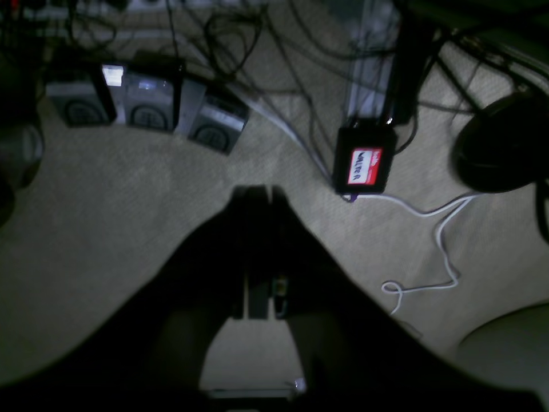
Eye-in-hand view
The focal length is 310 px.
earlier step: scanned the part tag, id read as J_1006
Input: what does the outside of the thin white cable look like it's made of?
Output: plastic or rubber
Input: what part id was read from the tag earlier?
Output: J_1006
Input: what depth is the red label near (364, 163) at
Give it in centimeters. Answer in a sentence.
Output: Its depth is about 54.1 centimeters.
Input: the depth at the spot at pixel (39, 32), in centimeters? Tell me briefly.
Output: 45.7 centimeters or so.
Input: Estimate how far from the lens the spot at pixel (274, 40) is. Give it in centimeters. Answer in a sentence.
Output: Its depth is about 47.5 centimeters.
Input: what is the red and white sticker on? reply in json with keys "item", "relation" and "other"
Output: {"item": "red and white sticker", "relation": "on", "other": "small black box"}
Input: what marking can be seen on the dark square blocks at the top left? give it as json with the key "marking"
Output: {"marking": "circle"}
